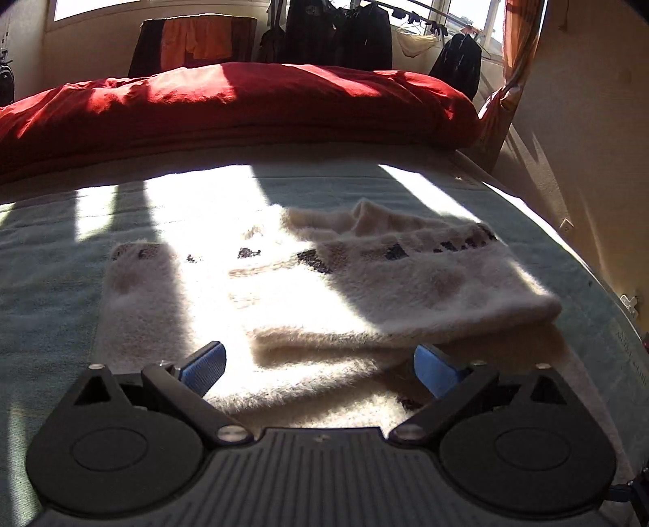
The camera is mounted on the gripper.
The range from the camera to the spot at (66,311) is 20.8 centimetres.
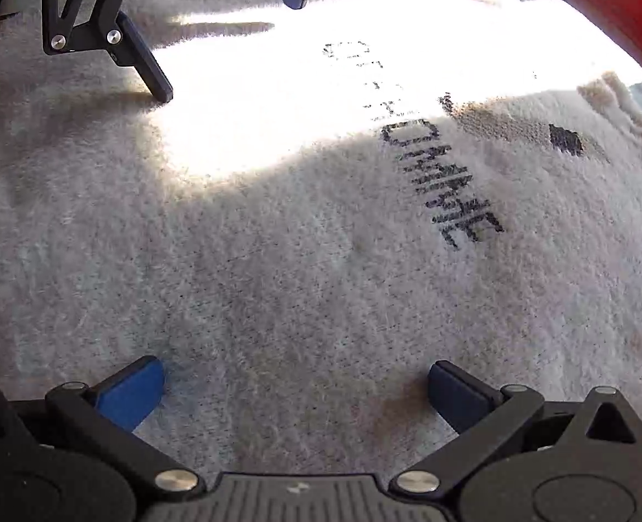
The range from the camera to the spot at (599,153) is 24.7 centimetres.
